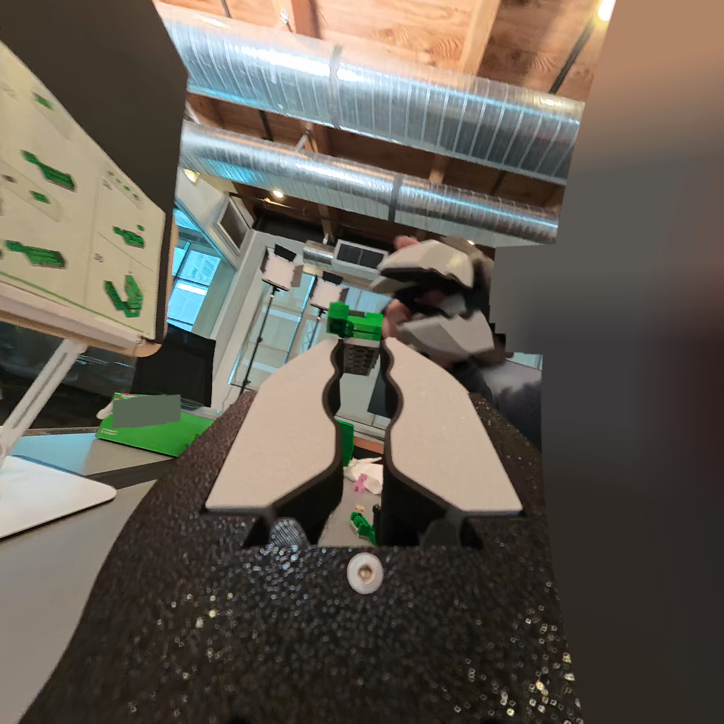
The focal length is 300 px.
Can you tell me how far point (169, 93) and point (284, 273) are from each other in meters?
1.874

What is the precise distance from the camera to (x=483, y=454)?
2.95 inches

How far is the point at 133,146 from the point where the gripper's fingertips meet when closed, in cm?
42.2

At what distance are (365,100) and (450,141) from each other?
25.00 inches

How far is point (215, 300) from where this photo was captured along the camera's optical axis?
445.2cm

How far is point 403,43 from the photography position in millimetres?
2197

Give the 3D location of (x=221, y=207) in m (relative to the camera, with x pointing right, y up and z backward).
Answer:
(-1.718, 1.879, -3.705)

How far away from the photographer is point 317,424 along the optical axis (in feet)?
0.272

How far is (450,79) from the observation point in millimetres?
1889

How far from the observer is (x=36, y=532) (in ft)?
0.765

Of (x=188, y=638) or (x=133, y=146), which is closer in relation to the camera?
(x=188, y=638)

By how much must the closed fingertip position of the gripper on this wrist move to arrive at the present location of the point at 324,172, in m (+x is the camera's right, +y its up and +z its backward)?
(-0.335, 1.666, -2.542)

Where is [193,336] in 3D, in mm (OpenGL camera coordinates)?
(-848, 126, -1526)

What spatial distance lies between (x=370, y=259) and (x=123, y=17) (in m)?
3.773

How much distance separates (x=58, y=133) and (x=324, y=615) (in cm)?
41.5

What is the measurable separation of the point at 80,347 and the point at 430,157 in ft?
11.497

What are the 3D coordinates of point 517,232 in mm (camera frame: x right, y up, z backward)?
(1357, 1133, -2657)

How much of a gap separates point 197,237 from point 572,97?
15.369 ft

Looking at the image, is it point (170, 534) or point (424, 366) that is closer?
point (170, 534)

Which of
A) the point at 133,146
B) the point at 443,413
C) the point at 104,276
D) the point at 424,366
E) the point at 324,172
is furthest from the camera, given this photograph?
the point at 324,172

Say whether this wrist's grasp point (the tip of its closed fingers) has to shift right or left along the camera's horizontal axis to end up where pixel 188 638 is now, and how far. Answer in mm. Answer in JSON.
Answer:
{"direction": "left", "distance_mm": 25}

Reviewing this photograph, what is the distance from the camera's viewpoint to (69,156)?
0.275m

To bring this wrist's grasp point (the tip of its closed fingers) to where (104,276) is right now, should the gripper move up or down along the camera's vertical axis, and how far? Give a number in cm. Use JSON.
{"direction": "up", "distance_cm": 7.8}

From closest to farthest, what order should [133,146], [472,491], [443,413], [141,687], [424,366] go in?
1. [141,687]
2. [472,491]
3. [443,413]
4. [424,366]
5. [133,146]

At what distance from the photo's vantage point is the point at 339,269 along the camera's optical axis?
416.9 cm

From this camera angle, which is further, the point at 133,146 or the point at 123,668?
the point at 133,146

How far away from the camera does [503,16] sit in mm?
1919
